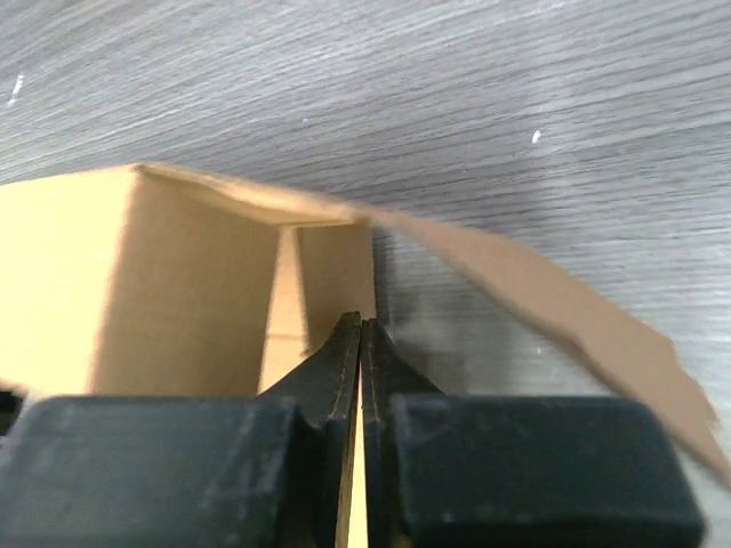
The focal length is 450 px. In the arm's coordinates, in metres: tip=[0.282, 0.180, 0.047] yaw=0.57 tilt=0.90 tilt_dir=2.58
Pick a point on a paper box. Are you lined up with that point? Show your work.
Paper box: pixel (141, 271)
Going straight down, the gripper lands at: (358, 327)
Error right in the picture ≈ -0.009 m
Error up in the picture ≈ 0.023 m
Picture right, in the arm's axes = (cos(yaw), sin(yaw)) = (cos(0.57), sin(0.57)) = (0.842, 0.540)
Picture up, in the arm's axes = (-sin(yaw), cos(yaw)) = (-0.540, 0.842)
Move = error right × picture right + error up × picture up = -0.009 × (0.842, 0.540) + 0.023 × (-0.540, 0.842) = (-0.020, 0.015) m
Target = tip + move = (0.282, 0.180) + (-0.020, 0.015) = (0.262, 0.195) m
Distance to move = √((-0.020)² + 0.015²) = 0.025 m
Lined up (within 0.02 m)? 0.025 ≥ 0.02, so no
